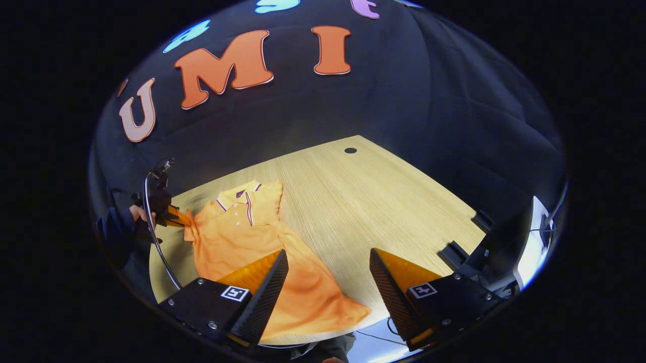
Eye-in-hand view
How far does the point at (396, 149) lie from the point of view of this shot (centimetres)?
Depth: 72.4 cm.
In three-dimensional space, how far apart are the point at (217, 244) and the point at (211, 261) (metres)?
Roughly 0.060 m.
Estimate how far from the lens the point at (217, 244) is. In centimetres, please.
Close to 32.4 cm.
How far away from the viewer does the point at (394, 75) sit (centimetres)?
Estimated at 49.5 cm.
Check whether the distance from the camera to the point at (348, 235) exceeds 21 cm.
Yes.
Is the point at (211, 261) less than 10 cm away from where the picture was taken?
No.
